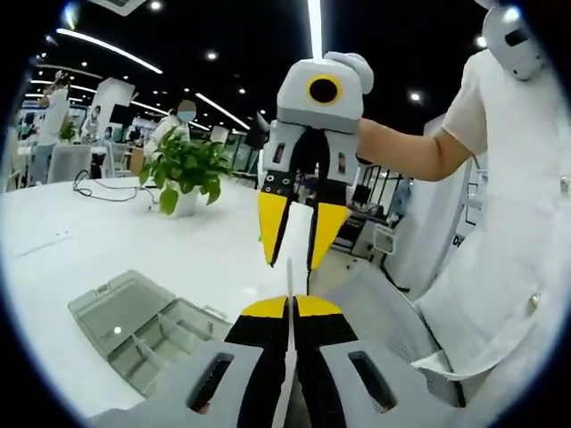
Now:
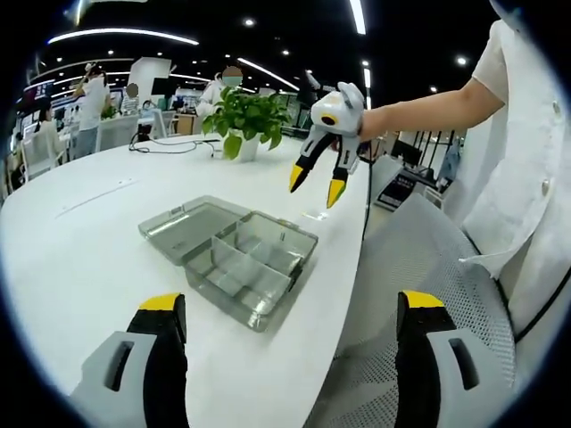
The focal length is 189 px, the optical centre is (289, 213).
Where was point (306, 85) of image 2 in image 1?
[257, 126]
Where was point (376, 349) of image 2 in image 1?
out of view
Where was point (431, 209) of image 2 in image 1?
[384, 287]
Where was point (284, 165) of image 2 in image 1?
[225, 218]
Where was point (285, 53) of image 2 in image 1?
[242, 91]
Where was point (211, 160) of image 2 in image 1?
[149, 214]
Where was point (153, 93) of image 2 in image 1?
[111, 120]
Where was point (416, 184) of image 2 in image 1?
[365, 222]
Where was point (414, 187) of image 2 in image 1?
[364, 226]
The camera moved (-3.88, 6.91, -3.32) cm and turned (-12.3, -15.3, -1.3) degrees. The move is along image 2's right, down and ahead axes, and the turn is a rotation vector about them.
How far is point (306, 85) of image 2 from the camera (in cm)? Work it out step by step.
Same point in image 1: (257, 126)
Lens distortion: too large to triangulate
Depth by eye ≈ 179.7 cm
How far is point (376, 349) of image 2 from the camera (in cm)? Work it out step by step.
Same point in image 1: out of view, so can't triangulate
Depth by eye ≈ 15.3 cm
